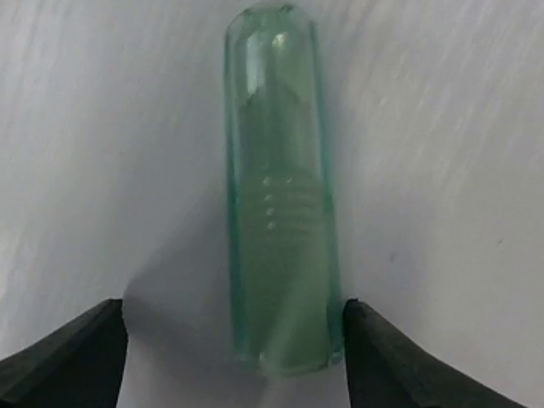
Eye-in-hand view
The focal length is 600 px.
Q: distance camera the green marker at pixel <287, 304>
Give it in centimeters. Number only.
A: 13.5
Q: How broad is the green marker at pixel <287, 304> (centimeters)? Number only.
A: 2.3
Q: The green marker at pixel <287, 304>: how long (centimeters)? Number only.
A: 8.5
